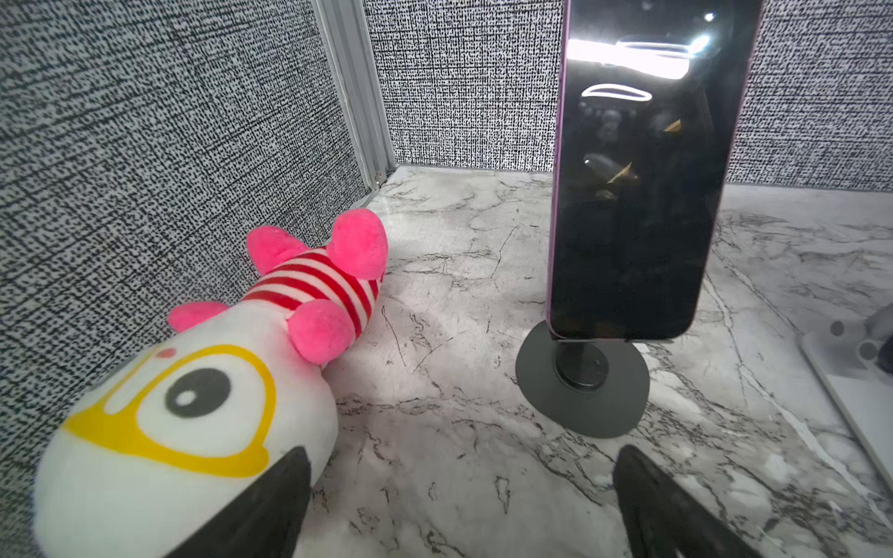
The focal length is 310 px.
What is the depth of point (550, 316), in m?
0.160
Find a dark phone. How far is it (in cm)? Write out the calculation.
Position in the image: (656, 56)
Edge pixels: (555, 162), (724, 173)
Size in the image = √((724 - 555)² + (173 - 162)²) = 169 px
Physical size ≈ 7.0 cm
Depth = focal length × physical size / size in the image = 310 × 7.0 / 169 = 12.8 cm
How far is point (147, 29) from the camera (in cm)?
22.1
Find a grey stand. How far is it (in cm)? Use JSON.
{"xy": [584, 382], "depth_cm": 20.1}
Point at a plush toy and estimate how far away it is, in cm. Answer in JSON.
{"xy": [184, 460], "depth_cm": 11.7}
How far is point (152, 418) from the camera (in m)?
0.120
